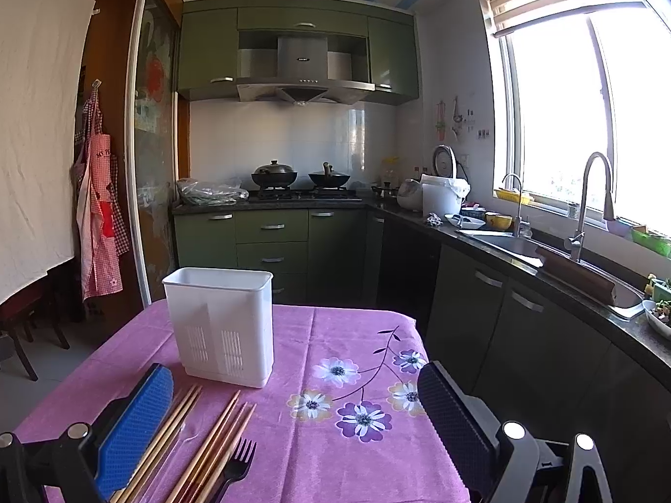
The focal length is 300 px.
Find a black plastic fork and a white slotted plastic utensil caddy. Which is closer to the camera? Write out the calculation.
Black plastic fork: at (238, 466), depth ≈ 28.5 cm
White slotted plastic utensil caddy: at (219, 309), depth ≈ 36.8 cm
Comparison: 28.5 < 36.8
Closer to the camera: black plastic fork
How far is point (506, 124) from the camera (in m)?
1.20
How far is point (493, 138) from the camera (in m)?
1.26
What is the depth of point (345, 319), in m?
0.61
